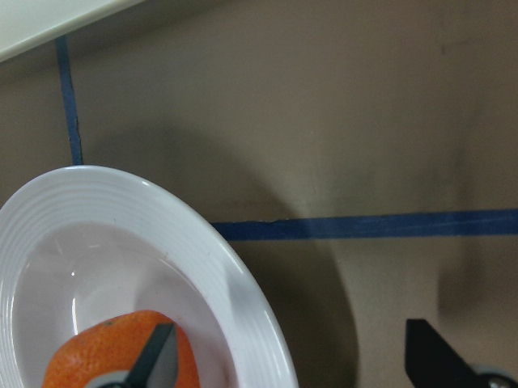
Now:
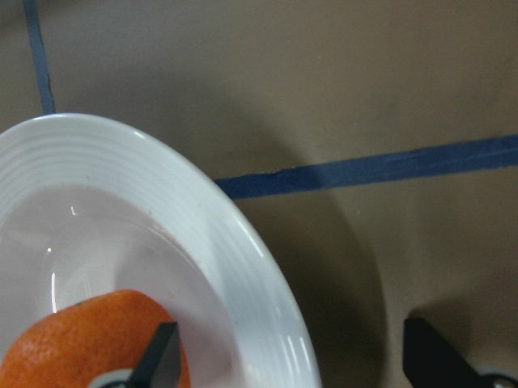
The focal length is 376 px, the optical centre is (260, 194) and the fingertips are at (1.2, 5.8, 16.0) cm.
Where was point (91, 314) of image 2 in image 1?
[129, 331]
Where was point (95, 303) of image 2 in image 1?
[129, 322]
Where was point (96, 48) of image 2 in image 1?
[120, 102]
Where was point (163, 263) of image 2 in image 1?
[174, 289]
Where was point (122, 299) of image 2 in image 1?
[150, 319]
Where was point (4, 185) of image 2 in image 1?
[37, 218]
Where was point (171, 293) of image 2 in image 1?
[180, 314]
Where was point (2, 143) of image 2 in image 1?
[37, 185]
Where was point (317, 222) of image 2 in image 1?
[305, 265]
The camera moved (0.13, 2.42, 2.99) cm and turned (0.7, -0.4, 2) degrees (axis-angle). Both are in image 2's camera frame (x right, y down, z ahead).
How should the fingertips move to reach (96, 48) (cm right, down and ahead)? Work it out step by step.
Same point in image 1: (120, 102)
Lens distortion: small
With the camera's turn undone = (120, 102) rotated by (-0.7, 0.4, -2) degrees = (120, 112)
Shift in y = 112 - 48 = 64 px
Pixels from centre = 112 - 194 = -82 px
Depth = (focal length * move down - pixels from centre * move ahead) / shift = (376 * 2.42 - (-82) * 2.99) / 64 = (909.92 - (-245.18)) / 64 = 1155.1 / 64 = 18.0 cm
Right of the camera = (x - centre x) * depth / focal length = (96 - 260) * 18.0 / 376 = -7.9 cm
Down from the camera = (y - centre y) * depth / focal length = (48 - 194) * 18.0 / 376 = -7.0 cm
From the fingertips = (right, down, depth) - fingertips = (-7.9, -7.0, 18.0) - (1.2, 5.8, 16.0) = (-9.1, -12.8, 2.0) cm
Between the fingers? no
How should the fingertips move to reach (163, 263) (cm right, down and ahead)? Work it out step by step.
Same point in image 1: (174, 289)
Lens distortion: small
With the camera's turn undone = (174, 289) rotated by (-0.7, 0.4, -2) degrees = (180, 297)
Shift in y = 297 - 263 = 34 px
Pixels from centre = 297 - 194 = 103 px
Depth = (focal length * move down - pixels from centre * move ahead) / shift = (376 * 2.42 - 103 * 2.99) / 34 = (909.92 - 307.97) / 34 = 601.95 / 34 = 17.7 cm
Right of the camera = (x - centre x) * depth / focal length = (163 - 260) * 17.7 / 376 = -4.6 cm
Down from the camera = (y - centre y) * depth / focal length = (263 - 194) * 17.7 / 376 = 3.2 cm
From the fingertips = (right, down, depth) - fingertips = (-4.6, 3.2, 17.7) - (1.2, 5.8, 16.0) = (-5.8, -2.6, 1.7) cm
Between the fingers? no
